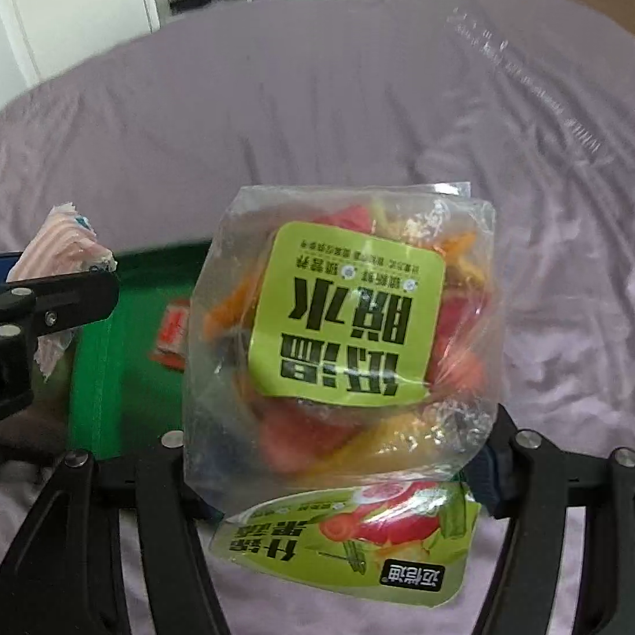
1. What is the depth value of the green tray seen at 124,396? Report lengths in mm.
239 millimetres
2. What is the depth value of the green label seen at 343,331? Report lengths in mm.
71 millimetres
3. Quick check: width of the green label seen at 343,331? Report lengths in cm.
3.7 centimetres
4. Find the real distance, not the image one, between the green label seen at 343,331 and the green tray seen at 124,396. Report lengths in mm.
264 millimetres
